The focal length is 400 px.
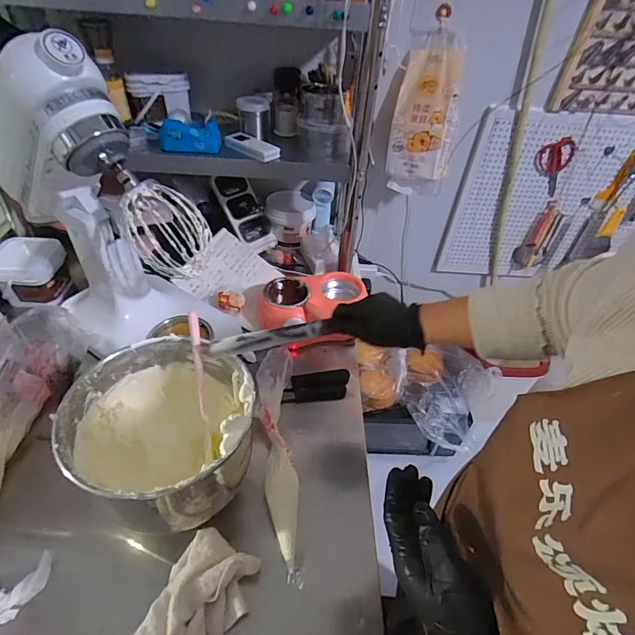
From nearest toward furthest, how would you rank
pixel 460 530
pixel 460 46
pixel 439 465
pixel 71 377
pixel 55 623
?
pixel 460 530 → pixel 55 623 → pixel 71 377 → pixel 460 46 → pixel 439 465

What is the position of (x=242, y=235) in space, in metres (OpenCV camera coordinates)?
(-0.196, -0.212, 1.028)

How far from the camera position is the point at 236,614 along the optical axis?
0.490 m

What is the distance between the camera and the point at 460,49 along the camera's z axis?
0.832 metres

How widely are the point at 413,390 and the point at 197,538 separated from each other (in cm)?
87.6

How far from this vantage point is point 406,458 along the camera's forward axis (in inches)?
55.43

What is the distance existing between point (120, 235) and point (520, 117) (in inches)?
36.78

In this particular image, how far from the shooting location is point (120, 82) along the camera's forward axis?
2.620 feet

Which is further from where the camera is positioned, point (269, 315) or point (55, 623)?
point (269, 315)

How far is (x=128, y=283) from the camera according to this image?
29.83 inches

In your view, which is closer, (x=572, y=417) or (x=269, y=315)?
(x=572, y=417)

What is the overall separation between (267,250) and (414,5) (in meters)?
0.599

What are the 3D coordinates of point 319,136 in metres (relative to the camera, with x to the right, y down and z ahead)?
(0.004, -0.358, 0.785)

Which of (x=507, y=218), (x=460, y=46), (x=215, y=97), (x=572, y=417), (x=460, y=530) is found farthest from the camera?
(x=507, y=218)

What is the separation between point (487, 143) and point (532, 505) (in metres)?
0.929

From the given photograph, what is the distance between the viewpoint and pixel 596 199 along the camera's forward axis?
1.084m

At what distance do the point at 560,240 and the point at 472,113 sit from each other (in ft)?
1.662

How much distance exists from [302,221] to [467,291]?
2.062 feet

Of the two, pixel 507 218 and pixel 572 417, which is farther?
pixel 507 218

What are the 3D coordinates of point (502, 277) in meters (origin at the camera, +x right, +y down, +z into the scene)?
(0.598, -0.130, 1.276)

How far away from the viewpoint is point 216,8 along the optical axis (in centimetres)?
62.5

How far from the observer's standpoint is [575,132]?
969mm

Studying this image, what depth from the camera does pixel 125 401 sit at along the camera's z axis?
1.882 ft
